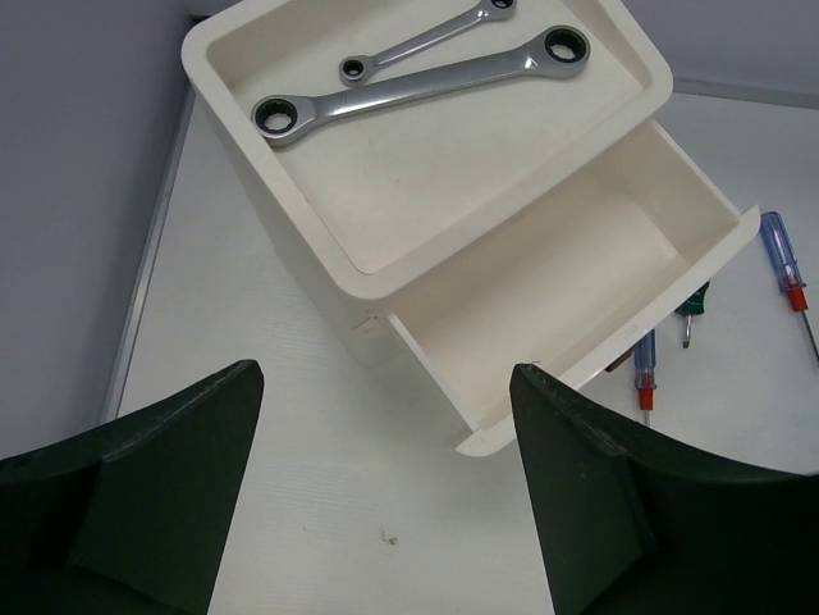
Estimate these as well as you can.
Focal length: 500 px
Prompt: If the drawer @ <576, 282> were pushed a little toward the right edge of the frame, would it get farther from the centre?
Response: yes

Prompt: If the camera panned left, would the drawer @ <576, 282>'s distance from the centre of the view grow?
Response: yes

